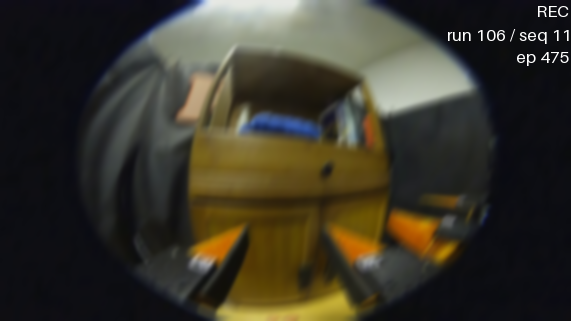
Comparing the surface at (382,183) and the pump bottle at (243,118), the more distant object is the pump bottle at (243,118).
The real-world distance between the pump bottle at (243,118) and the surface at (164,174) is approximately 38.1cm.
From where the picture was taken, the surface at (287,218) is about 26.0cm away.
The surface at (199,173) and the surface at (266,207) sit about 13.7cm from each other.
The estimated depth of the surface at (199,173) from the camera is 21.1cm.
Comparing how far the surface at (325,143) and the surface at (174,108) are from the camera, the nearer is the surface at (325,143).
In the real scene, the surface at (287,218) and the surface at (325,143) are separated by 19.9cm, point to point.
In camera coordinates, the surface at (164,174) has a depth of 38.4cm.
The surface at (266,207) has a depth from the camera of 24.4cm.
